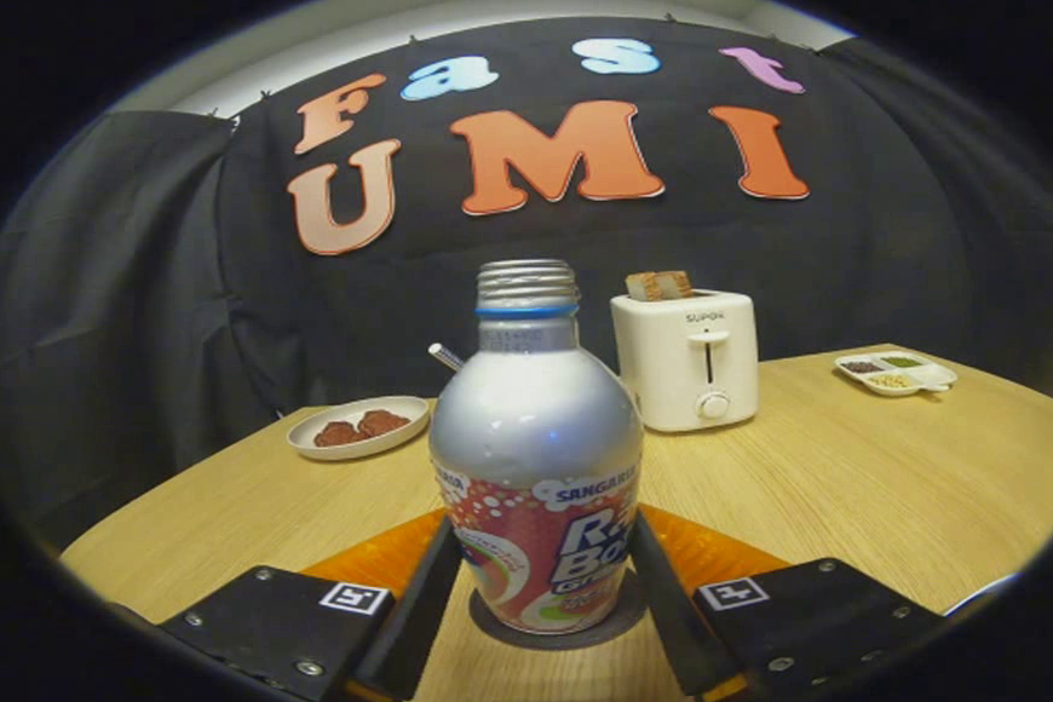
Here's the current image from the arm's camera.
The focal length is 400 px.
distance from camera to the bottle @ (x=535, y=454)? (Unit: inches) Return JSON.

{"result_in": 3.8}

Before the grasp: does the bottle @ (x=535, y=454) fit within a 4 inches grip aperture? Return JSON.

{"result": true}

